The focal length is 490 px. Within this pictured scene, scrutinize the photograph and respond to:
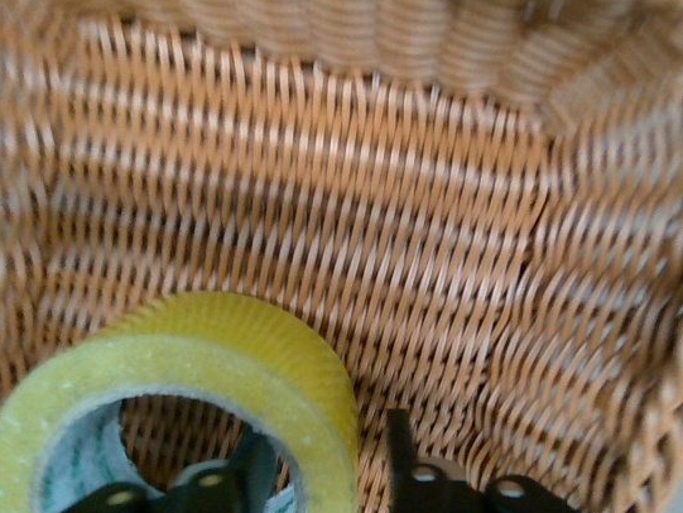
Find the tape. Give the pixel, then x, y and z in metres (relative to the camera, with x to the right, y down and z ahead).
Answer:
(195, 358), at (-0.039, 0.027, 0.131)

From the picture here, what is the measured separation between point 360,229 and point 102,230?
3.67 inches

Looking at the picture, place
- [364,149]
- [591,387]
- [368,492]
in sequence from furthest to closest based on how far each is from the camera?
[368,492] > [364,149] > [591,387]

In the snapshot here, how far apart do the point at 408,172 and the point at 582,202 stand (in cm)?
5.6

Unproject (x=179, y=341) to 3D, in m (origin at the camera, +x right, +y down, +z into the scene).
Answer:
(-0.043, 0.023, 0.131)

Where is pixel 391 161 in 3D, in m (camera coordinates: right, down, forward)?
(0.017, -0.032, 0.166)

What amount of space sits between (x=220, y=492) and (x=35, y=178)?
12.8 centimetres

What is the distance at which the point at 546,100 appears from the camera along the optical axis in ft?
0.491

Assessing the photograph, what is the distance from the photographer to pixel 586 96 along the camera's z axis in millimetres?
139

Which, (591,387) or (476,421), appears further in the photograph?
(476,421)

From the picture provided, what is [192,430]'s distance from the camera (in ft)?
0.633

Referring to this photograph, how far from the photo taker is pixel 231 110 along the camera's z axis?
16.6 cm

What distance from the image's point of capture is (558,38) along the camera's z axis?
4.99 inches

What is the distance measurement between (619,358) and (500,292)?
4.8cm

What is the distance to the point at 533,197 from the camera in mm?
165

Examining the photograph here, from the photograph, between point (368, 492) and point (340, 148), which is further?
point (368, 492)

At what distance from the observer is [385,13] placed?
0.136 metres

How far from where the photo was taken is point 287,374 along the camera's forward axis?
13.6 centimetres
